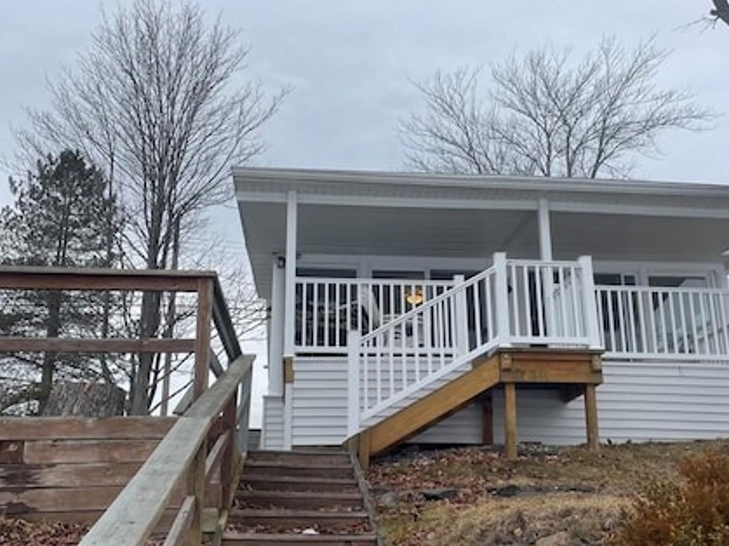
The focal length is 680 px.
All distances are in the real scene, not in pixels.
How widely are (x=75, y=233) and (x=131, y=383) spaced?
3598 millimetres

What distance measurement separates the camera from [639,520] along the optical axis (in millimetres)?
2888

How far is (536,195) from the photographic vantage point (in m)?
8.92

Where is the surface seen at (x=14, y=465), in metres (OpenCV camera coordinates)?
(-2.02, 1.12, 3.99)

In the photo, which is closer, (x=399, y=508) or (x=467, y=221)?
(x=399, y=508)

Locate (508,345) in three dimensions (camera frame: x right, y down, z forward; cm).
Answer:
(150, 75, 689)

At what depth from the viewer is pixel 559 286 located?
7.67 m

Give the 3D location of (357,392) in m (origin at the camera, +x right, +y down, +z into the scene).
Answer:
(-0.07, 1.21, 6.82)

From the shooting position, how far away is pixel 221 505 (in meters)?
4.27

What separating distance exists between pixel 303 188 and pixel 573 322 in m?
3.69

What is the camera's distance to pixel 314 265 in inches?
421

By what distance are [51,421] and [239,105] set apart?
405 inches

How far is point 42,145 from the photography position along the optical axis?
13.6m

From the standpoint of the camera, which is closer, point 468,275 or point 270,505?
point 270,505

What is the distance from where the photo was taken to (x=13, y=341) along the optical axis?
413 cm

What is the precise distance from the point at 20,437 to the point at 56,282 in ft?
3.02

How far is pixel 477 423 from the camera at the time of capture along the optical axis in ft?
26.1

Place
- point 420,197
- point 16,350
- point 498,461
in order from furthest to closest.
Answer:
point 420,197 > point 498,461 > point 16,350

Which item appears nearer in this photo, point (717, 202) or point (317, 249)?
point (717, 202)

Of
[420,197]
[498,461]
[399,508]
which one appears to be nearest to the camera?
[399,508]

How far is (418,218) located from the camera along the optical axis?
944 cm

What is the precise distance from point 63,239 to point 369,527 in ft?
40.4

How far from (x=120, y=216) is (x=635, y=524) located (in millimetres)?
11896
